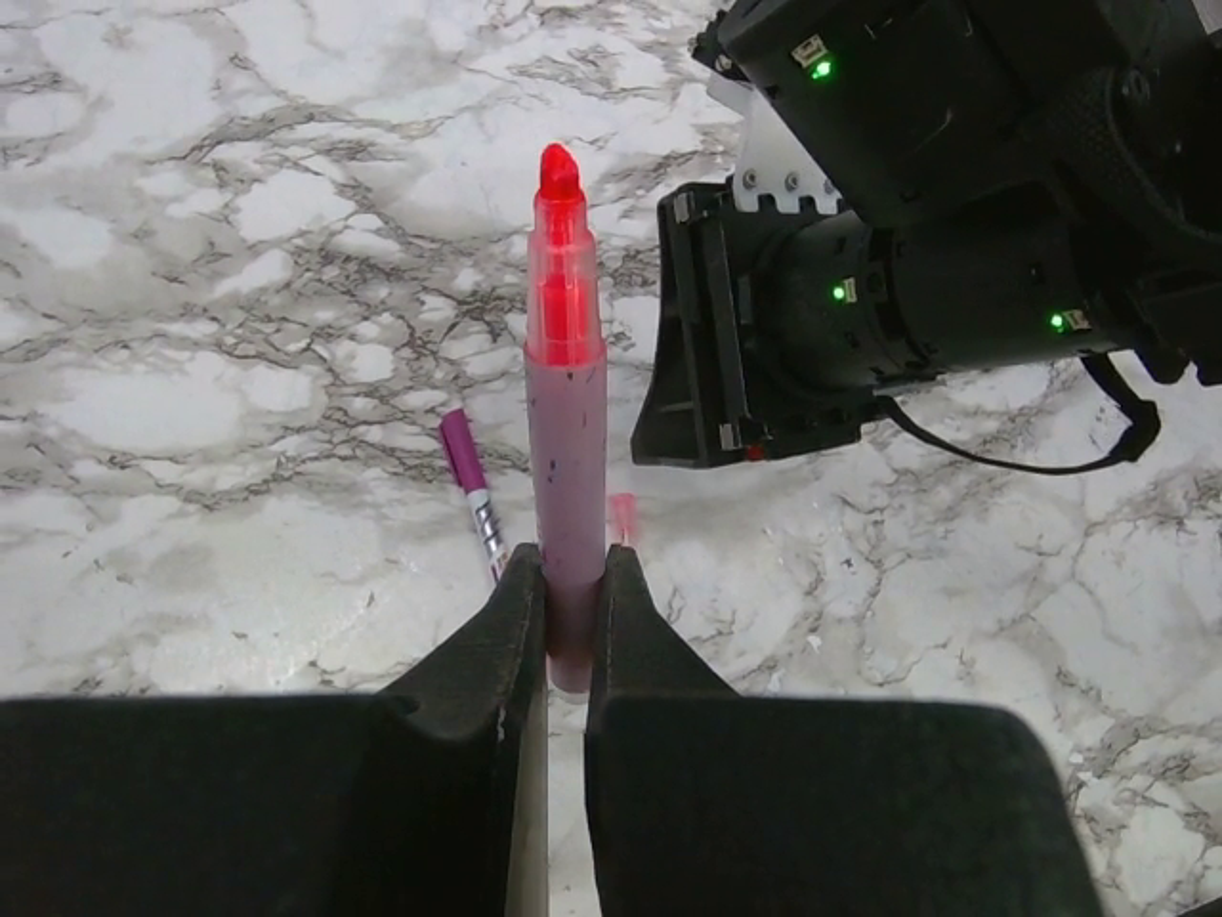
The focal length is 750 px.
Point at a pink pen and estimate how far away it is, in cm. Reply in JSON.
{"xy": [568, 421], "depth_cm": 10.1}
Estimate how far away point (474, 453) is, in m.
0.363
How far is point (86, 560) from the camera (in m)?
0.318
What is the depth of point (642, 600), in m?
0.112
